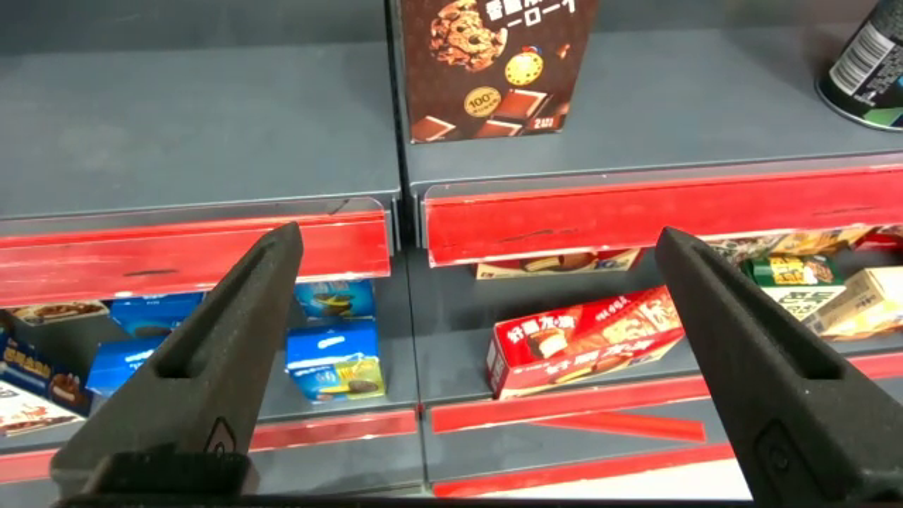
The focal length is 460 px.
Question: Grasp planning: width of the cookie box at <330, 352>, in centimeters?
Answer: approx. 10cm

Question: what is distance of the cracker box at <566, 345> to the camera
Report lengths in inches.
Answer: approx. 22in

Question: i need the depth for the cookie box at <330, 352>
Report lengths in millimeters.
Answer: approx. 515mm

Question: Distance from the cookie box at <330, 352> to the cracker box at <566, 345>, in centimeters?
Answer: approx. 28cm

